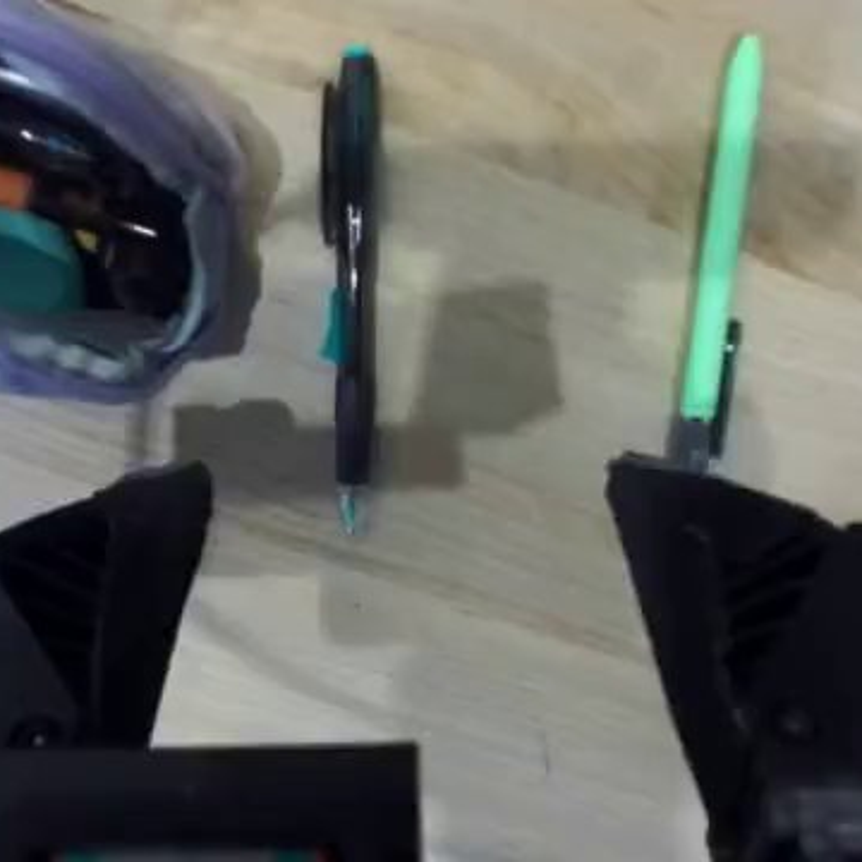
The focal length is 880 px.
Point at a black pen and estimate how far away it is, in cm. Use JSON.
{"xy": [353, 276], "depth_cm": 26.3}
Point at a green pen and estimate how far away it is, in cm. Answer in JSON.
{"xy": [717, 228], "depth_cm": 26.3}
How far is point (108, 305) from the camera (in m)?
0.248
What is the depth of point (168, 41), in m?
0.255
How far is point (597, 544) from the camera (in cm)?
28.8
